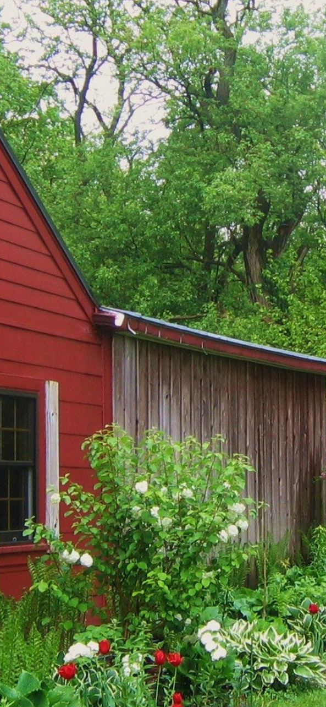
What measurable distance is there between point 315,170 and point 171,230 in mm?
3914

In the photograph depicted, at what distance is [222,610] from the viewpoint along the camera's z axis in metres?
9.66

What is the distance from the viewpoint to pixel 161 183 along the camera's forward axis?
28297 millimetres

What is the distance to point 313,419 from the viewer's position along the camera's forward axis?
48.8 feet

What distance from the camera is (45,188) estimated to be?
29702 mm

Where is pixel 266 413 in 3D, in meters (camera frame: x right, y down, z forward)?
(1.30, 0.76, 13.48)

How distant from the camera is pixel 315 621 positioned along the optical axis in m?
9.75

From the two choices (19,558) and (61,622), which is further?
(19,558)

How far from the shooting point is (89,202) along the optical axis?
27.9 metres

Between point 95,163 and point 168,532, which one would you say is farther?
point 95,163

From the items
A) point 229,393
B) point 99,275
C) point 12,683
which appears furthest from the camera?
point 99,275

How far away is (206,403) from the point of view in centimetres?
1214

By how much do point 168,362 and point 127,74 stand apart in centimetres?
2082

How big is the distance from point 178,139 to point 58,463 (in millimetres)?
20471

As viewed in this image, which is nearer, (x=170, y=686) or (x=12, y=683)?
(x=12, y=683)

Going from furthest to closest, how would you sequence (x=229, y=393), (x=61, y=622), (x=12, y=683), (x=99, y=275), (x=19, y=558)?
(x=99, y=275), (x=229, y=393), (x=19, y=558), (x=61, y=622), (x=12, y=683)

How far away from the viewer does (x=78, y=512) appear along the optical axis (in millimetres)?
9686

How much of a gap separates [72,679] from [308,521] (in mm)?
8212

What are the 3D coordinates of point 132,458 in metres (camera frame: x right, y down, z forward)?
(-0.22, 0.78, 7.87)

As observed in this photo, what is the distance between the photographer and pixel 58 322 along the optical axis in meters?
9.85

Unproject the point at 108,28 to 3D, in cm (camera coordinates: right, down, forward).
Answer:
(-160, -952, 3117)

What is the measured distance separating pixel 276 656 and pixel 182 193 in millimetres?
19505

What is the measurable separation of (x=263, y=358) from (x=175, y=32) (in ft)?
55.1
